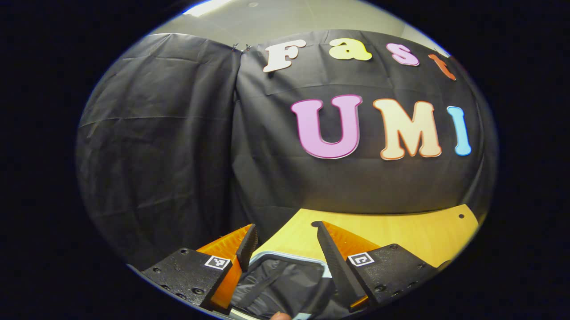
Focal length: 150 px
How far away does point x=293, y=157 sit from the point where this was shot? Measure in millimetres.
around 710 millimetres
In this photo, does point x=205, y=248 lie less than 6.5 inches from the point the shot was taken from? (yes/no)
yes
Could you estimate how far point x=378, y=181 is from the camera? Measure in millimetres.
around 550 millimetres
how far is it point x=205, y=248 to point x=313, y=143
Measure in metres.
around 0.63 metres
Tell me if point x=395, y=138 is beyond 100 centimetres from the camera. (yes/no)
no
